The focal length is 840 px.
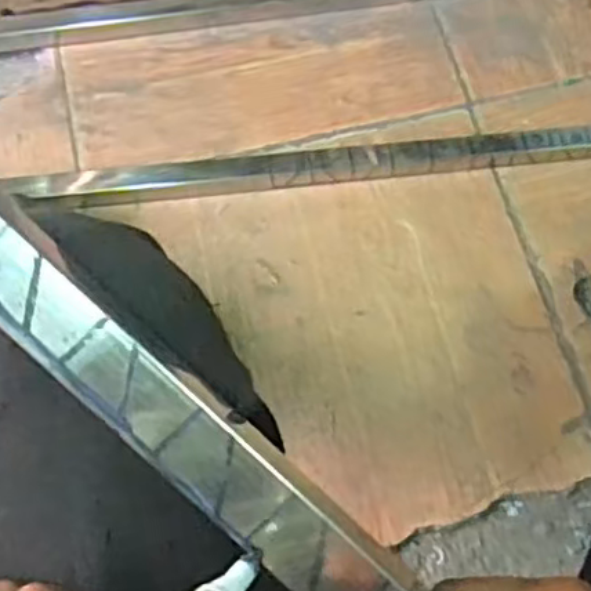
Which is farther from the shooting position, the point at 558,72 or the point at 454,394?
the point at 558,72

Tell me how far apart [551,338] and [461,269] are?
0.10 m

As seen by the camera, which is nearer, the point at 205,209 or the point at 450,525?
the point at 450,525

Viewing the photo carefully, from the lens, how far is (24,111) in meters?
0.88

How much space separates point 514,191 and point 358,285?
0.615 ft

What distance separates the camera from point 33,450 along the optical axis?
0.879 feet

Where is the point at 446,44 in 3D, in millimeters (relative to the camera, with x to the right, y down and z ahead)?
(163, -270, 890)

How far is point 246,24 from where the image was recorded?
91.2 cm

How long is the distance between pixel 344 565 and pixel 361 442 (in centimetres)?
47.7

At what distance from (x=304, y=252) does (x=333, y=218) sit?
44mm

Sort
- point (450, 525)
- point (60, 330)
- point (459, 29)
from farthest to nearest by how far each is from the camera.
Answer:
1. point (459, 29)
2. point (450, 525)
3. point (60, 330)

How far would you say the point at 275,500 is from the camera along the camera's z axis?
257 mm

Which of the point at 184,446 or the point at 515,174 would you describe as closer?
the point at 184,446

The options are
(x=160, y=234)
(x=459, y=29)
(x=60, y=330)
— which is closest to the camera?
(x=60, y=330)

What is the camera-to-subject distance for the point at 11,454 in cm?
26.8

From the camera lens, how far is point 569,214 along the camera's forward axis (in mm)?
816

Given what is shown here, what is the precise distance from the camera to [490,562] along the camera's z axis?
2.290 feet

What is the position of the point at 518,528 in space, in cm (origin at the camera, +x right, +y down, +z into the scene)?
(18.9, 19.7, 70.4)

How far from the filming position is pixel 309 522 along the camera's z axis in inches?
10.12

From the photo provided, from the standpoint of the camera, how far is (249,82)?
2.903 feet

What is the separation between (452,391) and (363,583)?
0.50 metres

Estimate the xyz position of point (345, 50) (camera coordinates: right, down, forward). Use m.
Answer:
(0.054, -0.262, 0.890)

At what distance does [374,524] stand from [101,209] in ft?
1.28
